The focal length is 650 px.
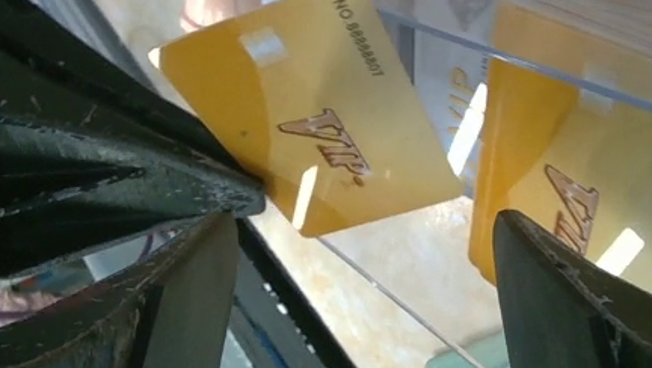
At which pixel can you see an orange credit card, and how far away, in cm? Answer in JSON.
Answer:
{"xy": [308, 127], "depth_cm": 17.0}

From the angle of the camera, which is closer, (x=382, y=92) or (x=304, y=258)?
(x=382, y=92)

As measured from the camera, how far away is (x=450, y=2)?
205 millimetres

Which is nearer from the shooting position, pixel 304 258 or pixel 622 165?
pixel 622 165

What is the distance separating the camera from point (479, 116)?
0.711 feet

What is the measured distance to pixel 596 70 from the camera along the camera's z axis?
0.137 m

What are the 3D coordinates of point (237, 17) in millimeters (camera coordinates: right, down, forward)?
(-20, -39, 152)

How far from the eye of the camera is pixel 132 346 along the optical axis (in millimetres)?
90

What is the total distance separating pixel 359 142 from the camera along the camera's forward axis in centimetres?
17.2

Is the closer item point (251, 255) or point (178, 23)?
point (178, 23)

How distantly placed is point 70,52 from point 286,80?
0.180 ft

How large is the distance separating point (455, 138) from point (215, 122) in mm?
95

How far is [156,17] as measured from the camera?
0.455m

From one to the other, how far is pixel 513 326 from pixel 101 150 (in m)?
0.107

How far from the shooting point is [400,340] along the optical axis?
1.123 feet

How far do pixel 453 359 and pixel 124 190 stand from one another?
180mm

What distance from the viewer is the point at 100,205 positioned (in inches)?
7.33

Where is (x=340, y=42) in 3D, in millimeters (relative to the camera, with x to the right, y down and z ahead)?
(4, -34, 155)
